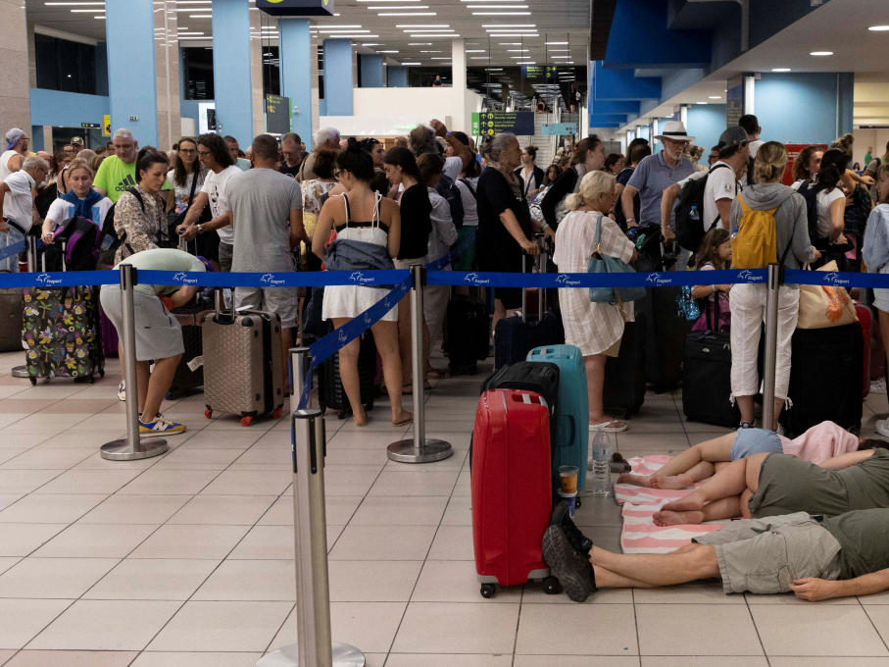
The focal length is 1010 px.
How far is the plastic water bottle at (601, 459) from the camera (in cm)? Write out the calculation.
Opposite edges: (602, 429), (599, 497)
True span ≈ 33.8 cm
Span in pixels = sqrt((602 - 599)^2 + (497 - 429)^2) = 68 px
Depth = focal length * true span / span in pixels = 1010 * 33.8 / 68 = 502.0 cm
